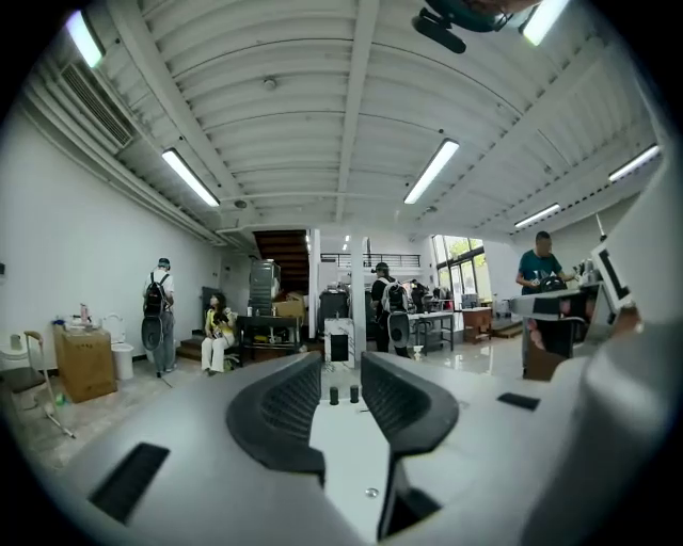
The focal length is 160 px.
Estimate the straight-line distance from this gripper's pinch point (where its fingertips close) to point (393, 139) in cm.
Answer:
229.7

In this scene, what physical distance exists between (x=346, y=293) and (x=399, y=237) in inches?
162.42

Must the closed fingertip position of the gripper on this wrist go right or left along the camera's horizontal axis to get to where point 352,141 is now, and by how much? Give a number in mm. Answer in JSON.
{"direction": "right", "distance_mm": 134}

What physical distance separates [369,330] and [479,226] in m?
4.12

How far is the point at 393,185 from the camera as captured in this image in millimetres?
2405

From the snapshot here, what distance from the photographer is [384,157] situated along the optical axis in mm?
1848

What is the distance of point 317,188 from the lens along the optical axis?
250.6cm

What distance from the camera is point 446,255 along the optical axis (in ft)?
20.12

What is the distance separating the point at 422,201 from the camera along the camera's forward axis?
2.79 meters

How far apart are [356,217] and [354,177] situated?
117.0cm

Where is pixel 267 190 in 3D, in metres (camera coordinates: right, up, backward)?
(-1.236, 1.430, -2.459)

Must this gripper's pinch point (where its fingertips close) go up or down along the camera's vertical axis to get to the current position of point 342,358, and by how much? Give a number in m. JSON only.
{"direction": "down", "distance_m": 1.308}

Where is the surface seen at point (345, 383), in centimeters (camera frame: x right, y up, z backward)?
(7.6, -149.0, -194.6)

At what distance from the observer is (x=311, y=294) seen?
3309 millimetres

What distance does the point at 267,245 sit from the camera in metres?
4.01

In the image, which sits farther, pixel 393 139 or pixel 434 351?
pixel 434 351

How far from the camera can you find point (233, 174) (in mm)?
1968

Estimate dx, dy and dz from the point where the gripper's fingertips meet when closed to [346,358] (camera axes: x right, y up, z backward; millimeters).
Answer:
(99, -1311, -2299)

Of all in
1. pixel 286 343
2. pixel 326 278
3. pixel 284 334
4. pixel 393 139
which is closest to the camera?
pixel 393 139

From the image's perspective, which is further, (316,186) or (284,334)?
(284,334)

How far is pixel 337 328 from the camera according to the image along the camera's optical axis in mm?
2494

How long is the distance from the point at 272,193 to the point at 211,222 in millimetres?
2124

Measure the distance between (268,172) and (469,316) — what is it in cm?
497.8

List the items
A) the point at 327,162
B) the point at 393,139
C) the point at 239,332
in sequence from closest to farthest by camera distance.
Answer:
1. the point at 393,139
2. the point at 327,162
3. the point at 239,332

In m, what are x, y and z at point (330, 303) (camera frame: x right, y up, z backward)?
(-0.195, -0.624, -3.340)

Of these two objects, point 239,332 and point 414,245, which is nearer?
point 239,332

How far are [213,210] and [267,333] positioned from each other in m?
2.74
